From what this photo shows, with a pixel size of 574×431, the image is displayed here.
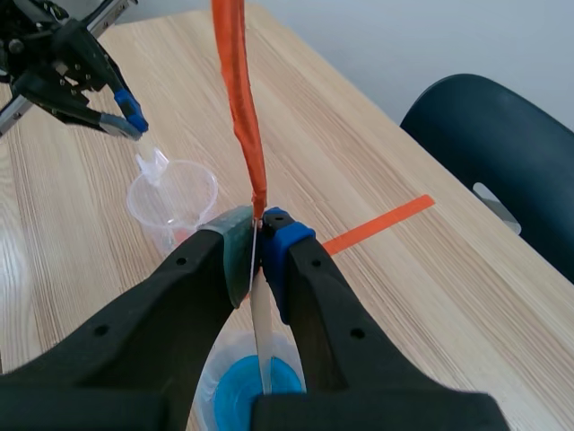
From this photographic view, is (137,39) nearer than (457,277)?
No

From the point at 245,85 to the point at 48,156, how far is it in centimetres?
54.8

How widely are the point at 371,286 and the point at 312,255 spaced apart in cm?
34.2

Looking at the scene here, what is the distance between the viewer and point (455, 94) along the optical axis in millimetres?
575

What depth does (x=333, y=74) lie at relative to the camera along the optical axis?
0.672 meters

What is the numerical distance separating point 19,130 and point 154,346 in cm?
63.4

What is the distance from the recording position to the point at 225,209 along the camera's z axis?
0.472m

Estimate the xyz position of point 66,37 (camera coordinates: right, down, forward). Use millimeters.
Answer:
(-161, -126, 247)

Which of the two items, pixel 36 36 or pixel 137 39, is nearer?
pixel 36 36

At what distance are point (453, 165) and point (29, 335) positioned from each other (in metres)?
0.646

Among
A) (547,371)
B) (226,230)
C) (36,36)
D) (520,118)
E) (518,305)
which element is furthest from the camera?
(520,118)

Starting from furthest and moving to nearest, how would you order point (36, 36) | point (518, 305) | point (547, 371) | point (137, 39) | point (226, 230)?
point (137, 39) → point (518, 305) → point (547, 371) → point (36, 36) → point (226, 230)

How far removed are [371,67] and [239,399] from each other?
0.885 meters

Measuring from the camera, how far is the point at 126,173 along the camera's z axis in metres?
0.500

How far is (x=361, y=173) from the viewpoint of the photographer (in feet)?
1.713

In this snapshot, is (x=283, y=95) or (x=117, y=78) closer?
(x=117, y=78)

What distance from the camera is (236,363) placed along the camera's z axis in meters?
0.325

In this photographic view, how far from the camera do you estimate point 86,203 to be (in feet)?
1.530

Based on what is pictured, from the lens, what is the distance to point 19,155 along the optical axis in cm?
50.9

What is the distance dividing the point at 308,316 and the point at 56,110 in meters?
0.271

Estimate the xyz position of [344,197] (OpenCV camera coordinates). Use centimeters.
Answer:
(7.3, -2.2, 49.3)

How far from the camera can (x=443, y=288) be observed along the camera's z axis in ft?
1.373

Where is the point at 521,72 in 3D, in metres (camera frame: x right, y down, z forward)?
(0.505, -0.312, 0.764)
